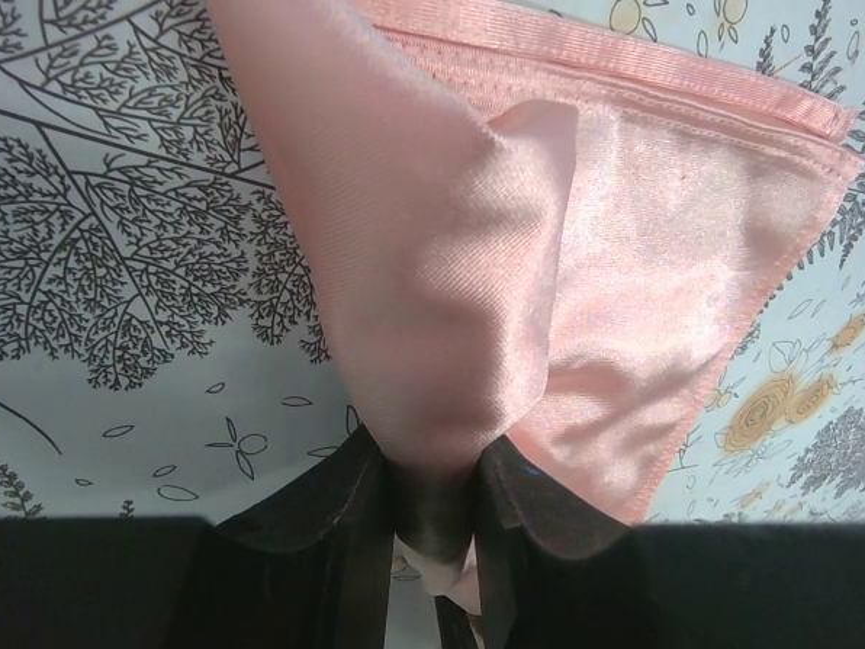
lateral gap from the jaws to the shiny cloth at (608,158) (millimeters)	right 44
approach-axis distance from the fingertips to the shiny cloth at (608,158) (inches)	2
